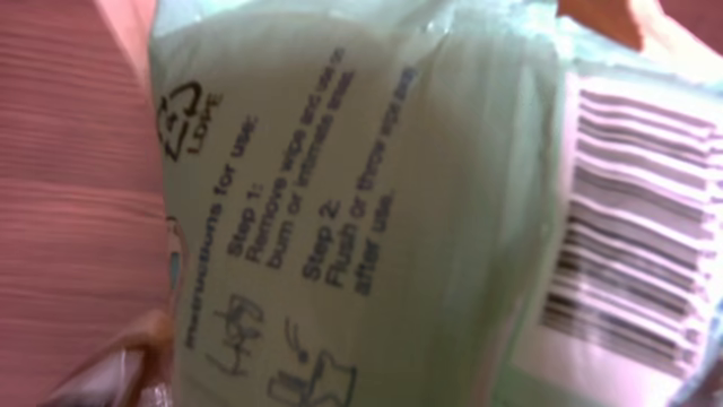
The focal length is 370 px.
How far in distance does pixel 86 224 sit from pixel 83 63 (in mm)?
112

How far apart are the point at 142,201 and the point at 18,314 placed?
111mm

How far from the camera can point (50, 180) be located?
0.251m

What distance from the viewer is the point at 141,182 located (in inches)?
10.31

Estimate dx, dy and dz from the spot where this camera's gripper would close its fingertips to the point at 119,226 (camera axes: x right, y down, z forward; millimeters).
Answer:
(-173, -18, 165)

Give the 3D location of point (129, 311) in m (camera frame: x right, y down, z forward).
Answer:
(-0.169, 0.077, 0.264)

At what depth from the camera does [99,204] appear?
0.844 feet

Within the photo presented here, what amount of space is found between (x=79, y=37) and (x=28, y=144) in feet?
0.265

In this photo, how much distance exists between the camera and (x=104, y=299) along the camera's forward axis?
0.260 m

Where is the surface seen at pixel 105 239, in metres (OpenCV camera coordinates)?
(-0.183, 0.025, 0.259)

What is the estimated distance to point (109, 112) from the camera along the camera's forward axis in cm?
25.6

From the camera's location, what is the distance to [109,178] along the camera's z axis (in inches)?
10.15

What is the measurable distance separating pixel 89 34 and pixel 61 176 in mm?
101

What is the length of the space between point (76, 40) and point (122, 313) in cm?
19.4

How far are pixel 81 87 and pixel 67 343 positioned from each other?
0.180 metres

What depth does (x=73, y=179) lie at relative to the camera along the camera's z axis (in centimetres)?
25.3

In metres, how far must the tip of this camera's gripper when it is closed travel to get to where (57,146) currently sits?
0.272

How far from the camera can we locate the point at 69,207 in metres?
0.254

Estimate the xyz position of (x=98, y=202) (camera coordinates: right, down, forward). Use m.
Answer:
(-0.186, -0.001, 0.257)

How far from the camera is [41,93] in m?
0.248
